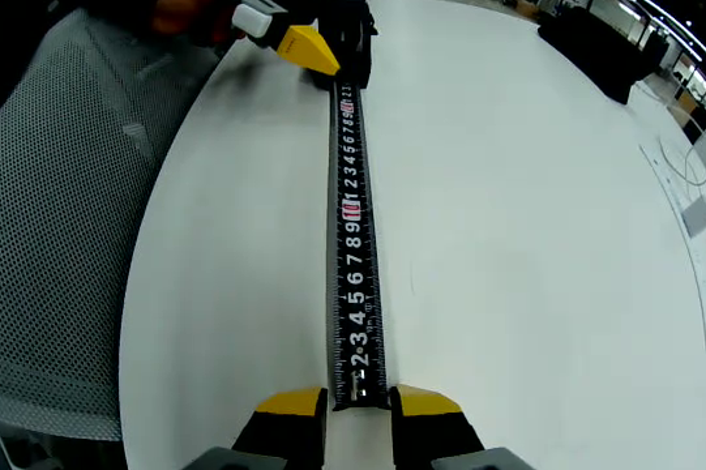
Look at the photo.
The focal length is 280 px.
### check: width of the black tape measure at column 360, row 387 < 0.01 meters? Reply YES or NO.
NO

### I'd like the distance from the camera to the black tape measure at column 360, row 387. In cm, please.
11.4

